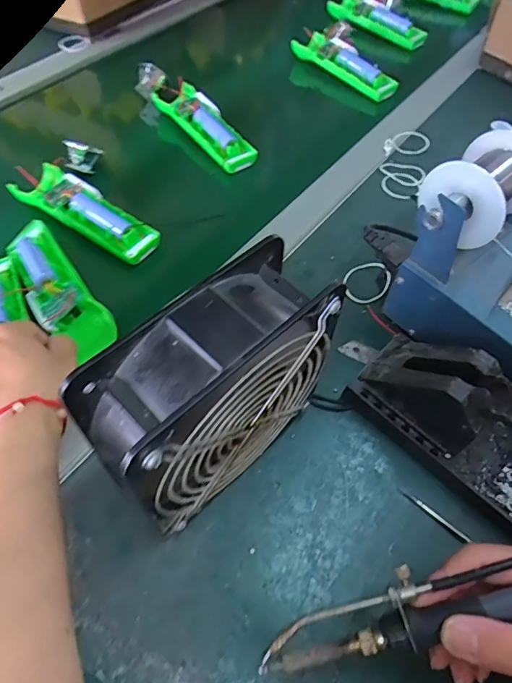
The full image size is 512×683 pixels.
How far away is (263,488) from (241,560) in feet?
0.164

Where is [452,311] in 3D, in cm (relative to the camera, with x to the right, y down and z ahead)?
(15.0, -2.3, 35.8)

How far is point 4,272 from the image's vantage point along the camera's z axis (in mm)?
433

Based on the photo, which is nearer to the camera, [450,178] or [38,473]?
[38,473]

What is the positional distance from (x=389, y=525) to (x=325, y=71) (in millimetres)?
648

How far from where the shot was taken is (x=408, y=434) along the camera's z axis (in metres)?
0.351

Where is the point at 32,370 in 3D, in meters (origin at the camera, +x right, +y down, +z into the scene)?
(-0.145, 0.019, 0.305)

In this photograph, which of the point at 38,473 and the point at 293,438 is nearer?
the point at 38,473

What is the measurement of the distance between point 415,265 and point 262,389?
0.186 m

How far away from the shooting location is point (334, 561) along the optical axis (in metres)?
0.312

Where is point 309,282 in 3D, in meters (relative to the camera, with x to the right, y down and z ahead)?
(0.051, -0.056, 0.444)

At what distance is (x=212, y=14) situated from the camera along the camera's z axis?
0.888 meters

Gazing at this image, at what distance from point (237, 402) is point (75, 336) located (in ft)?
0.660

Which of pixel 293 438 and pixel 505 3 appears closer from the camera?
pixel 293 438

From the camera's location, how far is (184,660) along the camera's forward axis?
279mm

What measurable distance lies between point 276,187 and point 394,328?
0.993 meters

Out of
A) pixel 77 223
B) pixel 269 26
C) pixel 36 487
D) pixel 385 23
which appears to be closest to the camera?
pixel 36 487

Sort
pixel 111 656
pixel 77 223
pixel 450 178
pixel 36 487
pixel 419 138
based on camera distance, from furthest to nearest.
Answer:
pixel 419 138
pixel 77 223
pixel 450 178
pixel 111 656
pixel 36 487

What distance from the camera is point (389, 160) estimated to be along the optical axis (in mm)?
557

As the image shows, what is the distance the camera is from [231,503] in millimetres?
327

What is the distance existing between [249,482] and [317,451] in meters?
0.057

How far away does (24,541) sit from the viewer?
0.221 meters

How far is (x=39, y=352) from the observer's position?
321 mm
